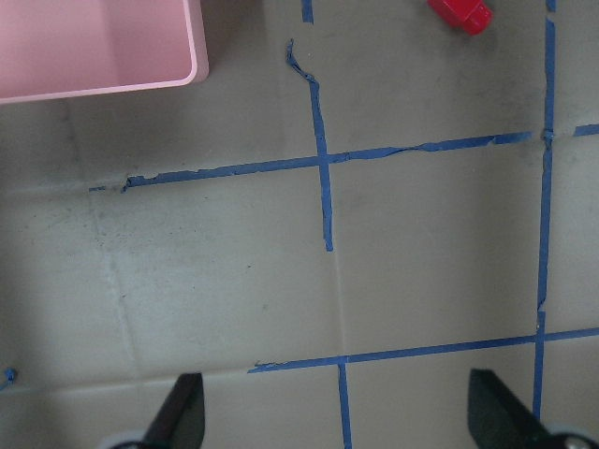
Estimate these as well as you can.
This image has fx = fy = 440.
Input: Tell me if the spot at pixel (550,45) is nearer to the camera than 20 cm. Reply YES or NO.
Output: NO
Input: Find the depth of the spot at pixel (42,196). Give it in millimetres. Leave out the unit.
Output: 464
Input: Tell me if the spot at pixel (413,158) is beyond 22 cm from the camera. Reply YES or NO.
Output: YES
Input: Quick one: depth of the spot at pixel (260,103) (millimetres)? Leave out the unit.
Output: 443
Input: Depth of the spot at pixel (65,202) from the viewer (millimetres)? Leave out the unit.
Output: 466
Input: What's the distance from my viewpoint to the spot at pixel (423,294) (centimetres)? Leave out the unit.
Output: 50.1
